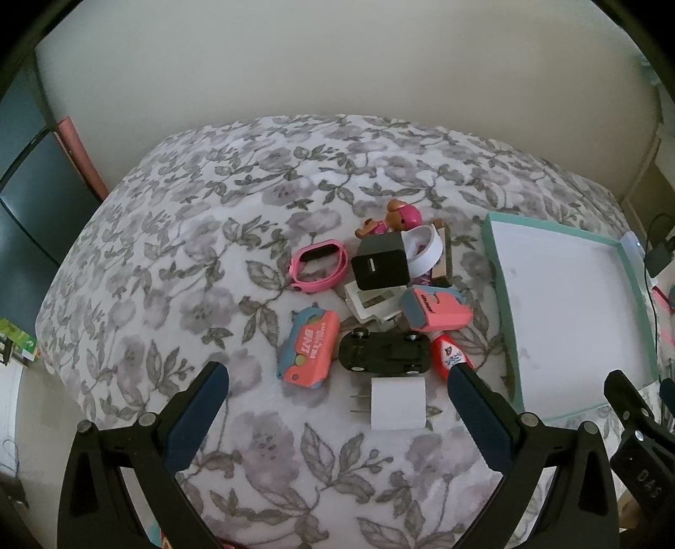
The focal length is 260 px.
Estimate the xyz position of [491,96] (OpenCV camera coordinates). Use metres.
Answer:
(0.323, -0.403, 0.353)

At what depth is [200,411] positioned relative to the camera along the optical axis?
7.9 centimetres

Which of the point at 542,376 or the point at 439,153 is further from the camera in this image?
the point at 439,153

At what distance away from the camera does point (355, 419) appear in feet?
0.653

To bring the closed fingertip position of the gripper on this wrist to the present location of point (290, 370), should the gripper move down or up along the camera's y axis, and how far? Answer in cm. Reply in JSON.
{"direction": "down", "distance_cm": 3.2}

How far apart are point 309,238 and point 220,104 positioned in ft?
1.882

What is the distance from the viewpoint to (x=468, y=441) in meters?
0.176

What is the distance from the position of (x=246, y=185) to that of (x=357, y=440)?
38.0cm

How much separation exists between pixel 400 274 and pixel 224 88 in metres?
0.682

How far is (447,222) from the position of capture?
29.5 centimetres

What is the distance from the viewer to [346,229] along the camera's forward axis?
0.302m

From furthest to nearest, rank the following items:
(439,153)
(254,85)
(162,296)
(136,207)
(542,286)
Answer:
(254,85) → (136,207) → (439,153) → (162,296) → (542,286)

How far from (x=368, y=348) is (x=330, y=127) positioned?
1.453ft

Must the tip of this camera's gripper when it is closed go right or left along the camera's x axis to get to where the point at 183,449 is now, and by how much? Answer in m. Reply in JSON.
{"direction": "left", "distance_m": 0.050}

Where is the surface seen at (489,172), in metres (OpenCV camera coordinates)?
(0.253, -0.194, 0.343)

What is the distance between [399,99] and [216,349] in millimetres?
569

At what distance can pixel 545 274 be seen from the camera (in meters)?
0.242

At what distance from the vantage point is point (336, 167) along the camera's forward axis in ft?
1.204

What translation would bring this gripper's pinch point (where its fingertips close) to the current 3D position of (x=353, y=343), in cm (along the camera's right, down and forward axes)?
(1.4, 1.0, 8.1)

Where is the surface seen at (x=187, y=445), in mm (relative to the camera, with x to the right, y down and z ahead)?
(-50, 52, 65)

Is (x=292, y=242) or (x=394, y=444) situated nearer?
(x=394, y=444)

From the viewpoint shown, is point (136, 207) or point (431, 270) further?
point (136, 207)

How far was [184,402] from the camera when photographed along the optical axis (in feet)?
0.240

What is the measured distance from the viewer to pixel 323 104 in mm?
487

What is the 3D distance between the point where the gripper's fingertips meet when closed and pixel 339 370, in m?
0.098

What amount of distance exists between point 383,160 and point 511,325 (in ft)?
1.001

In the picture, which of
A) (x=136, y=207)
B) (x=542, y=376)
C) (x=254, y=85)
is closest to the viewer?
(x=542, y=376)
